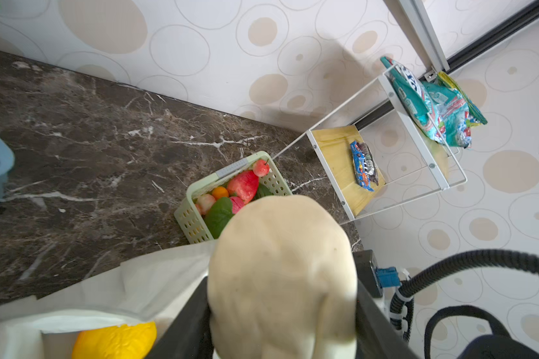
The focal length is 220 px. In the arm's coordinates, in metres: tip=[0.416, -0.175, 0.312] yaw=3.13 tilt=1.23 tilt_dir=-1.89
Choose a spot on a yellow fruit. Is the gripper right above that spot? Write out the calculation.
Yellow fruit: pixel (123, 342)
Spot straight below the gripper: (277, 291)
Gap right in the picture ≈ -0.009 m
Gap up in the picture ≈ -0.015 m
Picture right, in the arm's axes = (cos(yaw), sin(yaw)) = (cos(3.13), sin(3.13)) = (-1.000, 0.012)
Picture up, in the arm's axes = (-sin(yaw), cos(yaw)) = (-0.012, -1.000)
Move = gap right × picture right + gap up × picture up = -0.009 × (-1.000, 0.012) + (-0.015) × (-0.012, -1.000) = (0.009, 0.015) m
New position = tip + move = (0.416, -0.175) + (0.009, 0.015) = (0.425, -0.160) m
Distance to move = √(0.009² + 0.015²) = 0.017 m
Lined up (within 0.02 m)? 0.017 < 0.02, so yes
